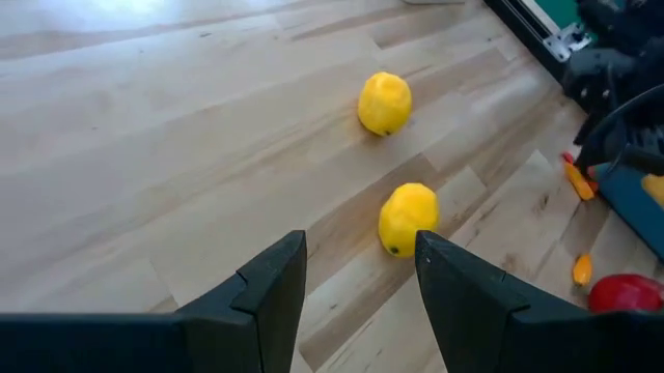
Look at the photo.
Operator: If the gripper had to move its fingertip point to the lemon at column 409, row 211, what x, y, z displacement in cm along the camera axes (x right, y down, z forward) would that be?
Robot: [5.0, -0.1, 15.9]
